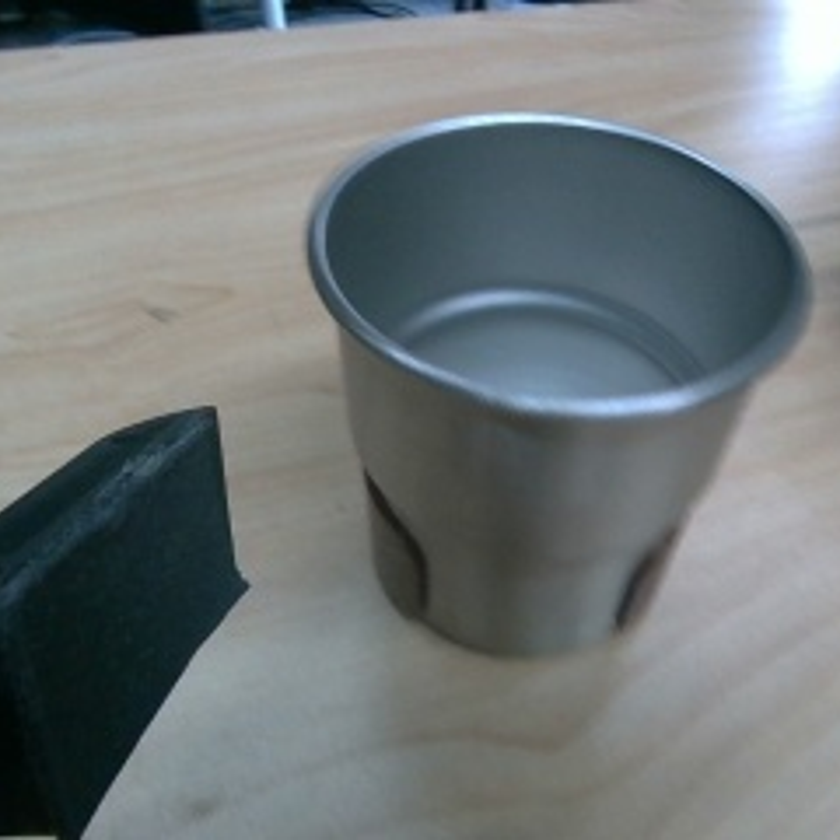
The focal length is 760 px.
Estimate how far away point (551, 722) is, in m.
0.152
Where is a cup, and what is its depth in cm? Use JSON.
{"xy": [565, 288], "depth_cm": 16.7}
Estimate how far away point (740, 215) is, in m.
0.136
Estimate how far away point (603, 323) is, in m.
0.167
